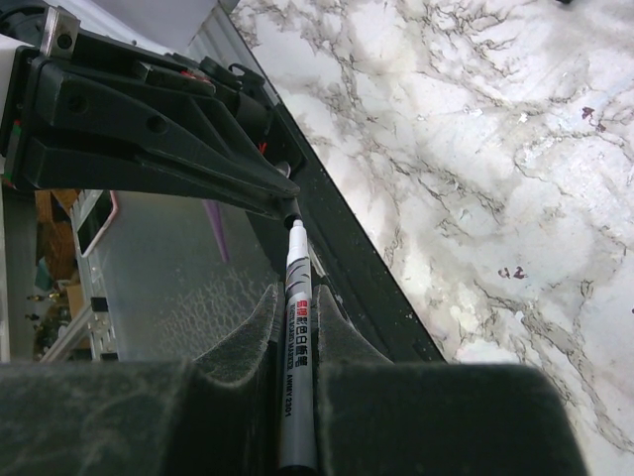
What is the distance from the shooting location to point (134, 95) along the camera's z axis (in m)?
0.18

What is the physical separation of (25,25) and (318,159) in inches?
12.26

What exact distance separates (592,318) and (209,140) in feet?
0.94

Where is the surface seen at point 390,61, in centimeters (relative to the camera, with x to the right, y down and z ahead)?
(7.7, -19.4, 42.0)

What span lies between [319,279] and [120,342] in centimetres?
44.6

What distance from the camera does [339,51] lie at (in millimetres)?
469

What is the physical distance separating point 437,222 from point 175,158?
0.25 meters

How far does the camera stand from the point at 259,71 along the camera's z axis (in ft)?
1.83

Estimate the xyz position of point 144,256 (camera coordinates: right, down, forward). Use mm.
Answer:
(-304, 27, 668)

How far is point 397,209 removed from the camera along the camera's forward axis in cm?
38.8

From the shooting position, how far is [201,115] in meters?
0.21

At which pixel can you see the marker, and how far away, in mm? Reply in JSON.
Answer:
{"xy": [297, 367], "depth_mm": 96}

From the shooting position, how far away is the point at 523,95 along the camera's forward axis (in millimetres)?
330

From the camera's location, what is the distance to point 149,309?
63.3cm

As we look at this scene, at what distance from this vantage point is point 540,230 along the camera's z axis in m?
0.31

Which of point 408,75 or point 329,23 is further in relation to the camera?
point 329,23

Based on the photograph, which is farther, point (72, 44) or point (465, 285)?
point (465, 285)

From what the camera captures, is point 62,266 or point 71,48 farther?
point 62,266
